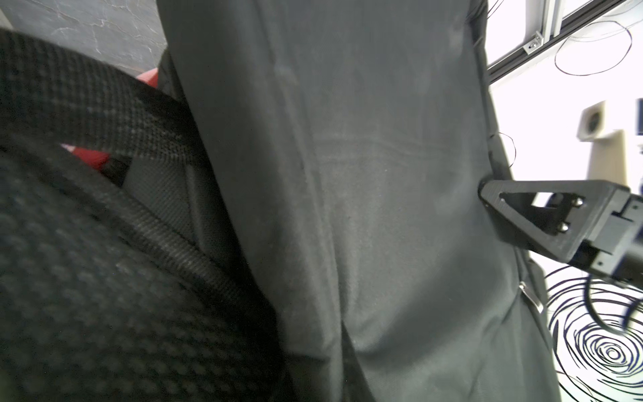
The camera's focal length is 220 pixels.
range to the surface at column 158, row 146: 7.0 centimetres
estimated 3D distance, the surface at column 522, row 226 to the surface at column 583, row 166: 60.5 centimetres
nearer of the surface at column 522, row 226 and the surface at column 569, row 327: the surface at column 522, row 226
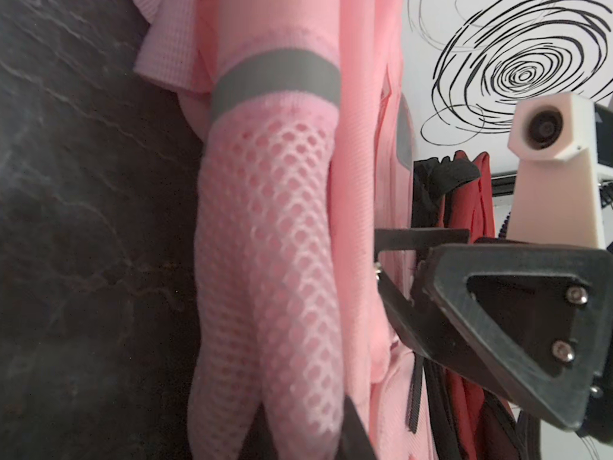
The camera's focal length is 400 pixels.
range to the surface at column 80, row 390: 9.5 centimetres
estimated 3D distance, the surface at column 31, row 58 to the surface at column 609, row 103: 83.6 centimetres
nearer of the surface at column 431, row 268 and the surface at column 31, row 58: the surface at column 31, row 58
